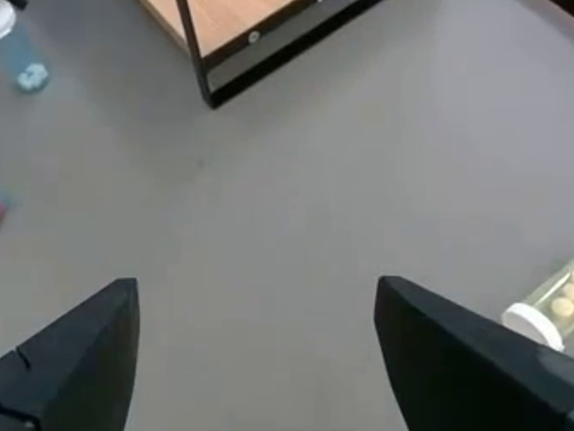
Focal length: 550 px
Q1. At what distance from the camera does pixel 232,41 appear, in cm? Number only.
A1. 30.5

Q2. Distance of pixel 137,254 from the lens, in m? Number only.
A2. 0.300

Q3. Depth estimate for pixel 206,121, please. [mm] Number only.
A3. 336

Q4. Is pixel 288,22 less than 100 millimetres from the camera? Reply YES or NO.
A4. NO

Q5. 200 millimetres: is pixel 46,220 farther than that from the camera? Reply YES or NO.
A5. YES

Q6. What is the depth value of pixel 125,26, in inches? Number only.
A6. 14.6

